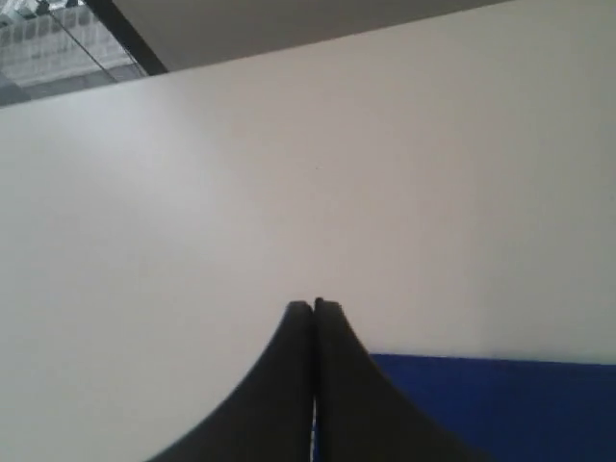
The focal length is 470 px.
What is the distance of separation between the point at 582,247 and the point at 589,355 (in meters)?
0.053

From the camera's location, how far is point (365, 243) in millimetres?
278

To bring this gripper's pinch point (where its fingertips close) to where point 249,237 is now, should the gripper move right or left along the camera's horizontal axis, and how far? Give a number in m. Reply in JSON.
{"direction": "left", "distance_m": 0.038}

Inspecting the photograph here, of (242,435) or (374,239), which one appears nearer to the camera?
(242,435)

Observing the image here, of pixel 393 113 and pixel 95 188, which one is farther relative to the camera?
pixel 95 188

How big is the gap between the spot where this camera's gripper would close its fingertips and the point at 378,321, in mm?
142

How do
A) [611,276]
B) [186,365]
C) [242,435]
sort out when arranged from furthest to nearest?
[186,365]
[611,276]
[242,435]

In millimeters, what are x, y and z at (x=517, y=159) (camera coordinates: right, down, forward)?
(120, -29, 272)

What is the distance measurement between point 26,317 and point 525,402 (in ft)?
1.036

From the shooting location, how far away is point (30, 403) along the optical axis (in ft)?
0.975

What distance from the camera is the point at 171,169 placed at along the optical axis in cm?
36.0

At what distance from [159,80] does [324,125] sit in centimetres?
17.7

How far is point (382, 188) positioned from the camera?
29.3 cm

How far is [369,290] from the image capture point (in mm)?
264

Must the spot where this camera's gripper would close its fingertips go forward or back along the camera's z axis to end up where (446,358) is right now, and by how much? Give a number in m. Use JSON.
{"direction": "forward", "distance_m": 0.115}

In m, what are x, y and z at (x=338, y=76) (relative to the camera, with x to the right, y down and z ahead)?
(0.024, -0.099, 0.352)

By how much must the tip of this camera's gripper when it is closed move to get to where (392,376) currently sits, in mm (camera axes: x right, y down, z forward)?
(41, 52, 118)

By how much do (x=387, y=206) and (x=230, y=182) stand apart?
115 mm

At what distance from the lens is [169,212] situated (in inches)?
13.36

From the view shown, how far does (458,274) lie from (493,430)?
7.5cm

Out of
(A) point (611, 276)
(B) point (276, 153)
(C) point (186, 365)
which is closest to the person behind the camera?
(A) point (611, 276)

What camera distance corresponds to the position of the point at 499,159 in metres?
0.276

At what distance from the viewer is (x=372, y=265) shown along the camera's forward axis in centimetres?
27.1

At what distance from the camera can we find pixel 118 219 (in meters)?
0.351

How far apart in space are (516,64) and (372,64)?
3.80 inches

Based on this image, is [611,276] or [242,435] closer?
[242,435]

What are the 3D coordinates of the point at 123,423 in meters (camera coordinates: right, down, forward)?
(-0.104, 0.121, 0.271)
